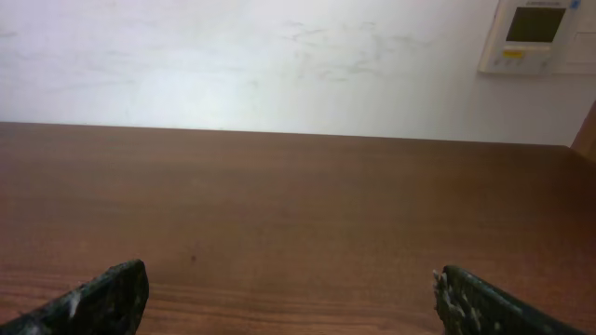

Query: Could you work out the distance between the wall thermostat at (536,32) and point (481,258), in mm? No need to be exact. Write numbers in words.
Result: Four hundred twenty-seven millimetres
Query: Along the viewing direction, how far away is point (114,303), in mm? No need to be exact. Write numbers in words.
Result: Seventy-seven millimetres
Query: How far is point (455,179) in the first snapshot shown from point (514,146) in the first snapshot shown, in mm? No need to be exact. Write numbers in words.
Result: Two hundred thirty-eight millimetres
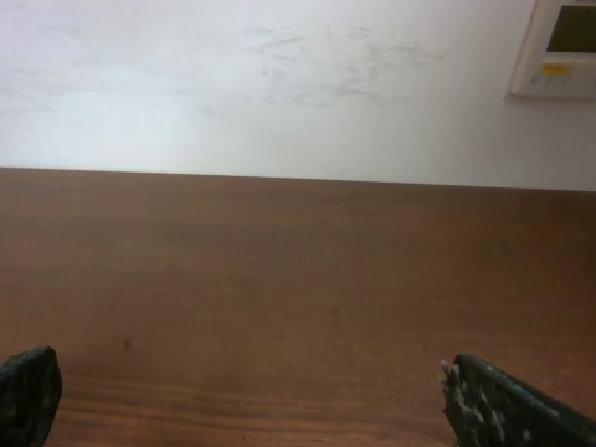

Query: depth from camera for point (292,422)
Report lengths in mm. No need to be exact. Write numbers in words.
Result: Two hundred sixty-eight millimetres
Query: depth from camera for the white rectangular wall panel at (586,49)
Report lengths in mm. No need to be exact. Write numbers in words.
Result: Five hundred fifty-one millimetres
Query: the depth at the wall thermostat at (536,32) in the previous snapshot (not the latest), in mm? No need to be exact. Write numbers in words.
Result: Five hundred eleven millimetres
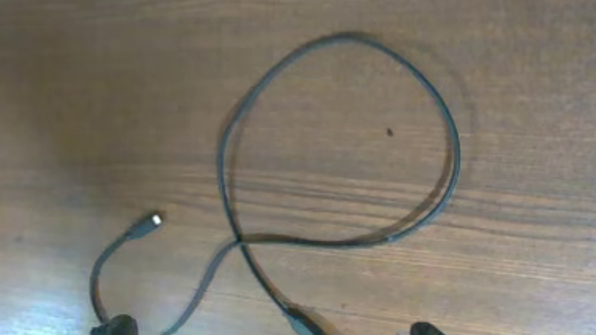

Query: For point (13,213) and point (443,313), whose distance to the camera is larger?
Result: Point (13,213)
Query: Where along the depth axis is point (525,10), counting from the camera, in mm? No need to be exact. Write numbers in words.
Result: Three hundred fifty-one millimetres
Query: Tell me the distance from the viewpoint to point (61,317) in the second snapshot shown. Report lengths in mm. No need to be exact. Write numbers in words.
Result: Three hundred twenty-eight millimetres
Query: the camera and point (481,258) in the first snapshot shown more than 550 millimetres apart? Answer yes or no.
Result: No
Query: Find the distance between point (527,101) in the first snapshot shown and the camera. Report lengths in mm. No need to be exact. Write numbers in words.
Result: Five hundred eighty-two millimetres
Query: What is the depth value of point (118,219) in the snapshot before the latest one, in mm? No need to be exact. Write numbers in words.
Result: Four hundred seventy-eight millimetres
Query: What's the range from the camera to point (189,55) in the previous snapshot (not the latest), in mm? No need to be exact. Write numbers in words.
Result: Five hundred thirty-three millimetres
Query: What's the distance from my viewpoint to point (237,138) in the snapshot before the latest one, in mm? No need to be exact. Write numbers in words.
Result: Five hundred ninety-three millimetres
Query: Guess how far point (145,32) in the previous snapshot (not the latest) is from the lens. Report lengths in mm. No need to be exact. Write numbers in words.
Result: Five hundred sixteen millimetres
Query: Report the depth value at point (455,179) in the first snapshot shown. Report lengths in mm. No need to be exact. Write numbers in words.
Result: Four hundred eighty-three millimetres
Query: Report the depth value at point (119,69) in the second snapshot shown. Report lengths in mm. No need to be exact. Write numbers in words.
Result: Five hundred thirty-four millimetres
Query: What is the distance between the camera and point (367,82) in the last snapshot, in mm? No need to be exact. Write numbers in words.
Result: Three hundred eighty-seven millimetres
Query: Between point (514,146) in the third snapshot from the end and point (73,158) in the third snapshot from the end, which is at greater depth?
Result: Point (514,146) in the third snapshot from the end
